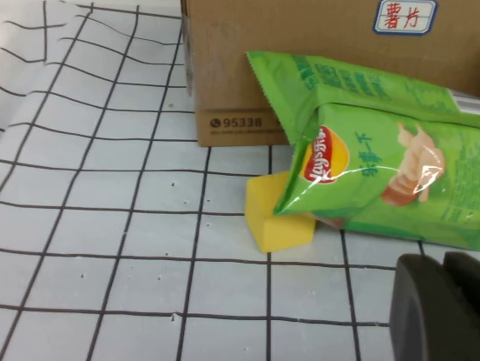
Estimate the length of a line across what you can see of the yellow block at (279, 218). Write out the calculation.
Actual size ≈ 4.9 cm
Endpoints: (269, 174), (287, 247)
Apparent size = √((287 - 269)² + (247 - 174)²) = 75 px
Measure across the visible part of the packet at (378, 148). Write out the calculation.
Actual size ≈ 10.7 cm
Endpoints: (366, 231), (391, 73)
Apparent size = √((391 - 366)² + (231 - 73)²) = 160 px
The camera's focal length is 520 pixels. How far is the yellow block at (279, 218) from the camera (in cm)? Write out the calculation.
Depth = focal length · actual size / apparent size = 520 · 4.9 / 75 = 34.0 cm
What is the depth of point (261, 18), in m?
0.343
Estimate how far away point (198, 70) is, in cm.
37.1
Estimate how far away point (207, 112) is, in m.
0.397
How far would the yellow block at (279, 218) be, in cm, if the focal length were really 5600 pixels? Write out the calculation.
Depth = focal length · actual size / apparent size = 5600 · 4.9 / 75 = 365.9 cm
